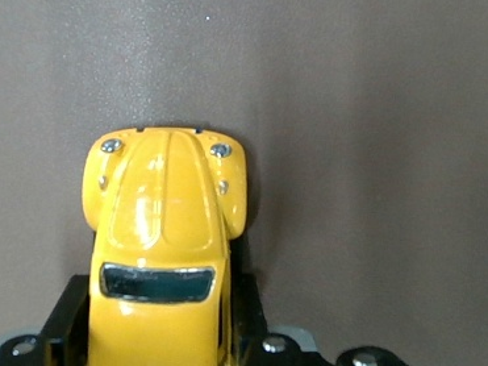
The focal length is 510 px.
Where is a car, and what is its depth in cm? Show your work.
Position in the image: (165, 188)
Endpoints: (91, 272), (229, 272)
Size in pixels = 229 - 91 = 138 px
Actual size ~ 3.5 cm
Depth = focal length * actual size / size in pixels = 510 * 3.5 / 138 = 12.9 cm
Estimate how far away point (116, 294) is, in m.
0.127
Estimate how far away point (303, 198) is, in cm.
15.4
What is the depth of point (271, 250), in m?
0.156
